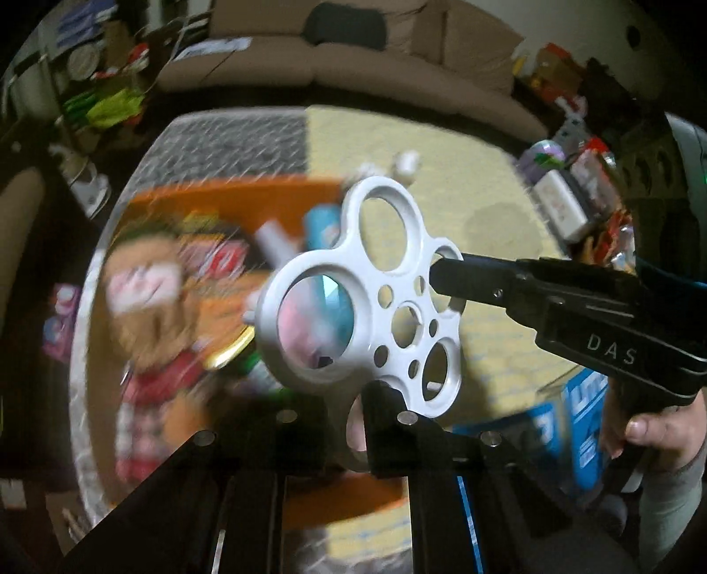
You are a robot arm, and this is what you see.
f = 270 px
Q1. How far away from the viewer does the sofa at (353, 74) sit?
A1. ~74.6 cm

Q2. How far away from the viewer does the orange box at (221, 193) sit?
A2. ~24.1 cm

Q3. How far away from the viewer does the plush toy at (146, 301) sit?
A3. ~16.7 cm

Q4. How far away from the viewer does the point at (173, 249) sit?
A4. ~20.0 cm

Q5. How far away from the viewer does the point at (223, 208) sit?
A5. ~25.8 cm

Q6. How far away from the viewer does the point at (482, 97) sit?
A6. ~90.5 cm

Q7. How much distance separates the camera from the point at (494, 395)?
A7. ~29.4 cm

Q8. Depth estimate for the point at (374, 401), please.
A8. ~9.3 cm

